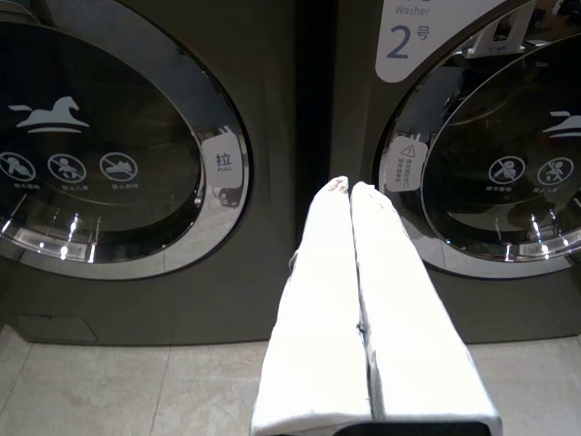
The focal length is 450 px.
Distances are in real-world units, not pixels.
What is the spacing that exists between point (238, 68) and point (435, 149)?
0.963 feet

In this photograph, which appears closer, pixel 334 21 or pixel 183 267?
pixel 334 21

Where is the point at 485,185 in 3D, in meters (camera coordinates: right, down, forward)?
(0.304, -0.051, 0.699)

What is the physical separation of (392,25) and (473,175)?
281mm

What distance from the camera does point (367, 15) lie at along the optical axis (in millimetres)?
510

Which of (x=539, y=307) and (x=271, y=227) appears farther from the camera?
(x=539, y=307)

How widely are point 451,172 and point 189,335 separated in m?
0.679

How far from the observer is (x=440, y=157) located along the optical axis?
0.654 metres

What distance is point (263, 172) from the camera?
2.273ft

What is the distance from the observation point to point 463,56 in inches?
21.05

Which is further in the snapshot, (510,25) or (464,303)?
(464,303)

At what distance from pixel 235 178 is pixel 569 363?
35.84 inches

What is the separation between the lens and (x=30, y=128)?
633mm

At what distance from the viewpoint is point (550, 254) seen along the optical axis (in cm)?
80.0

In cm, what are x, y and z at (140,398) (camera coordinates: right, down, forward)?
(-32.9, 39.8, 100.6)

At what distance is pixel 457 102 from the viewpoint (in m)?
0.585

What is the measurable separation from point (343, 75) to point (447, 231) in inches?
13.30

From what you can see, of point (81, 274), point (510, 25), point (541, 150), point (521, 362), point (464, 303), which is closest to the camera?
point (510, 25)

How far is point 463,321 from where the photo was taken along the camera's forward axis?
98.1cm

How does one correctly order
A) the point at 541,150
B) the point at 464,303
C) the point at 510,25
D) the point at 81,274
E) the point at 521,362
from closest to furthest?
1. the point at 510,25
2. the point at 541,150
3. the point at 81,274
4. the point at 464,303
5. the point at 521,362

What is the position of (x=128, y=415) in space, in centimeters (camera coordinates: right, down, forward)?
(-34.9, 42.6, 98.4)

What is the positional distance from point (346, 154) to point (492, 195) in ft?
0.826

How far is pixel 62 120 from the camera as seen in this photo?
626mm
